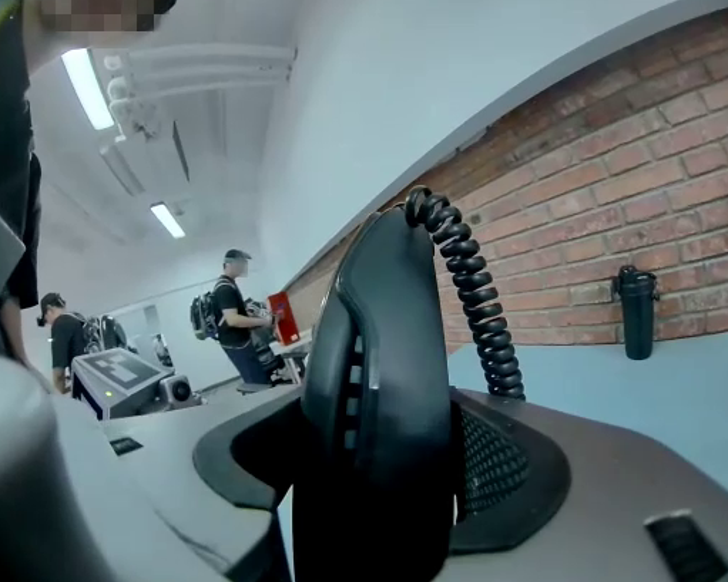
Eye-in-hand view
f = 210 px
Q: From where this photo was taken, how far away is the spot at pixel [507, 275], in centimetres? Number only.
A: 57.4
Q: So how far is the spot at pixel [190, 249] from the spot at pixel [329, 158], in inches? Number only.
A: 167.0
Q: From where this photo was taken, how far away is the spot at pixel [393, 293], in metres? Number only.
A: 0.100
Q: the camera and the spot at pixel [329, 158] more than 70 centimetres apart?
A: yes
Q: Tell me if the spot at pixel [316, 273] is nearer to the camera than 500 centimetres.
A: yes
